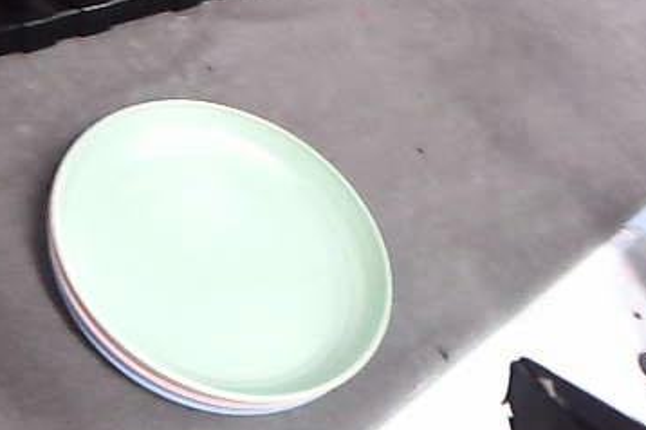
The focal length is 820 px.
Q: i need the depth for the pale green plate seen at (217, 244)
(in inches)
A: About 19.3 inches from the camera.
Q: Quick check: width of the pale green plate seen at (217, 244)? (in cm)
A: Roughly 20.5 centimeters.
